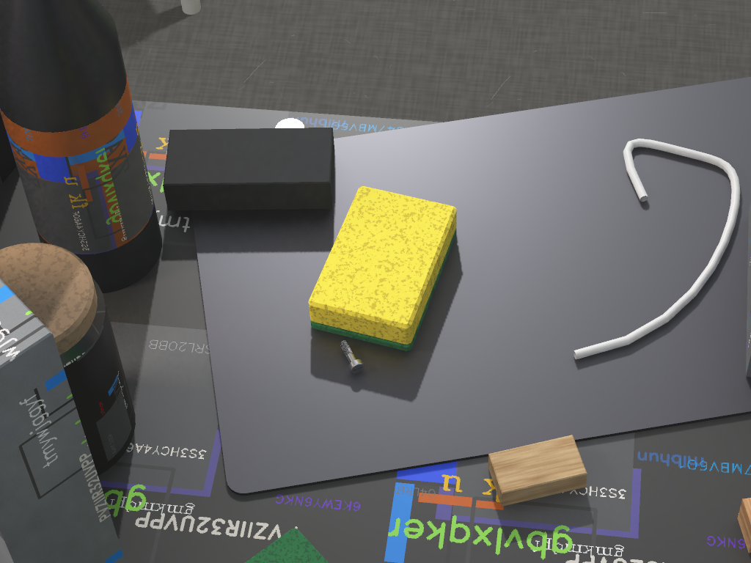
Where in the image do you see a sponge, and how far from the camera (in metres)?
[383,268], 1.048 metres

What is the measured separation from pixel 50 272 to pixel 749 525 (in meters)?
0.408

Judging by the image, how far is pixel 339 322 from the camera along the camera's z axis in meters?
1.039

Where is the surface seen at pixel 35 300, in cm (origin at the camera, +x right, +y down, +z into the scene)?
(-18.2, 1.0, 90.7)

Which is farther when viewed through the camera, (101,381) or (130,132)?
(130,132)

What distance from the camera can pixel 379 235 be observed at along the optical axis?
1.064m

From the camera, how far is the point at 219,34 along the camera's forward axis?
2.480m

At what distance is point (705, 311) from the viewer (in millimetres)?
1050

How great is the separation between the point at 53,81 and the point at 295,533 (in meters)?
0.283

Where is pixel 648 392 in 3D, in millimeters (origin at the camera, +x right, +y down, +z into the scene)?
(163, 66, 1015)

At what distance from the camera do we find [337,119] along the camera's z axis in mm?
1167

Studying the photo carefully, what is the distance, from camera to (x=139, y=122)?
1.173 meters

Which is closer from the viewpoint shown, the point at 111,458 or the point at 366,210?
the point at 111,458

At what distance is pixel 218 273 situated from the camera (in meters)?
1.084

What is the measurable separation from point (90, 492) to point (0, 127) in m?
0.384

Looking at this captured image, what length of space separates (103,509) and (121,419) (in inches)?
6.20

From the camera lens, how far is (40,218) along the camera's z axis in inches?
40.85

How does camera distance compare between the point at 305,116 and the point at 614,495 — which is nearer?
the point at 614,495
